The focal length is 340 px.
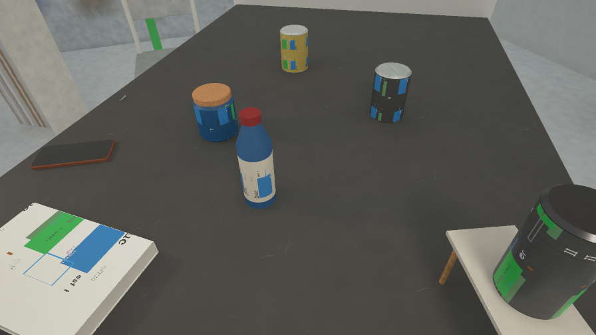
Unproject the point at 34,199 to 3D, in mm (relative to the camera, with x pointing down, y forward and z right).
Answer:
(56, 587, -453)

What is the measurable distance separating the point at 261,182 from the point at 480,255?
0.31m

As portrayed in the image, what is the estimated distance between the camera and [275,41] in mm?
1135

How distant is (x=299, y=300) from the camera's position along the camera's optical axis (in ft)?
1.44

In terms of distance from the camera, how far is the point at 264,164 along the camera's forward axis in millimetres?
506

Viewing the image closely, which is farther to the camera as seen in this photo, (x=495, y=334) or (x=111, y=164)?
(x=111, y=164)

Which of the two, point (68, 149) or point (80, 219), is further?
point (68, 149)

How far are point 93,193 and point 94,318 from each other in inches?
10.16

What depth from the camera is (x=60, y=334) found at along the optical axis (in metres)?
0.39

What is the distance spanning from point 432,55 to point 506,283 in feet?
2.79

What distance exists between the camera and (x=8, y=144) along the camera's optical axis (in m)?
2.23

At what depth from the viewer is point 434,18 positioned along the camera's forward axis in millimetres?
1288

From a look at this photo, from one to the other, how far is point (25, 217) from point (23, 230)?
0.03 metres

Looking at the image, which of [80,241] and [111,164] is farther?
[111,164]

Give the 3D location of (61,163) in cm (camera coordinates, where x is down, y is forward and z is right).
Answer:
(-0.7, 64.9, -45.0)

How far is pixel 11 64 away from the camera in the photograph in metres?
2.07

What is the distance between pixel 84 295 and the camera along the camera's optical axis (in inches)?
16.56
